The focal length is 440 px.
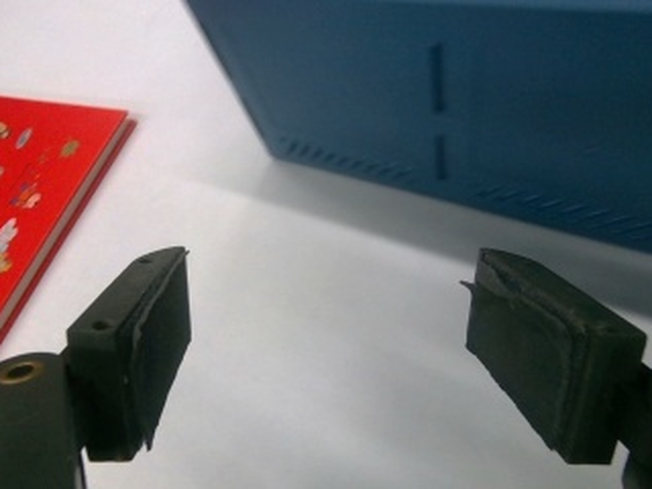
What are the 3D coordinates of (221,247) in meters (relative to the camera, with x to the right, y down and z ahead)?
(-0.048, 0.001, 0.201)

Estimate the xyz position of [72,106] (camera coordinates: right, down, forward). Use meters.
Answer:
(-0.158, -0.086, 0.262)

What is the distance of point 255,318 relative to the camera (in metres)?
0.181

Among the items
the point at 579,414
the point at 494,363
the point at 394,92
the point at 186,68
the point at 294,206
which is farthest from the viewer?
the point at 186,68

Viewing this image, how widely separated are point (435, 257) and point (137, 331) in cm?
12.8

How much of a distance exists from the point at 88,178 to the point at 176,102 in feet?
0.219

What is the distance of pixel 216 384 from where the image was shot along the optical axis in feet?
0.564

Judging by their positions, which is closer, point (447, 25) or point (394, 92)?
point (447, 25)

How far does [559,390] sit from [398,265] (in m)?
0.103

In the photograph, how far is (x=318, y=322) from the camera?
0.174 metres

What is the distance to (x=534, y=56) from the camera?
10.8cm

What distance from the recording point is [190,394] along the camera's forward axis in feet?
0.566

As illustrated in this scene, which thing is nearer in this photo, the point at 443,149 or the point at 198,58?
the point at 443,149

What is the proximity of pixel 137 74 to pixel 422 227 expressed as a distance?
0.214m

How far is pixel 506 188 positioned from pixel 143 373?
0.132m

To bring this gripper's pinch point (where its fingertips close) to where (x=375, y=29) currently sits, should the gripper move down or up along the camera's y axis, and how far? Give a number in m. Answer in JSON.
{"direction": "up", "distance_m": 0.064}

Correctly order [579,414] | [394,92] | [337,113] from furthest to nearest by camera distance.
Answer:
1. [337,113]
2. [394,92]
3. [579,414]

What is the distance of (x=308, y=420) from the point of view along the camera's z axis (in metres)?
0.158

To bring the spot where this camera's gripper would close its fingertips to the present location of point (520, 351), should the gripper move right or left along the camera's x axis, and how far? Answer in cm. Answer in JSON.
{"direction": "right", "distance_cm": 3.7}

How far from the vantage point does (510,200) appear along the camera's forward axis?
0.533 ft

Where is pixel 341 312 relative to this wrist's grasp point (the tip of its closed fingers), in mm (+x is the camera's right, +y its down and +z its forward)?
(6, 20, 61)

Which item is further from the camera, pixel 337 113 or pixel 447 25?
pixel 337 113

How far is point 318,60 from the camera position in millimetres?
140

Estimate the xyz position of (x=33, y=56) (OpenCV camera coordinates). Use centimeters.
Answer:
(-22.7, -14.7, 32.4)

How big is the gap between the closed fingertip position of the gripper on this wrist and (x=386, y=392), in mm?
67

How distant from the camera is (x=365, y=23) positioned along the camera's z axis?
120mm

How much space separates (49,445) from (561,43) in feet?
0.396
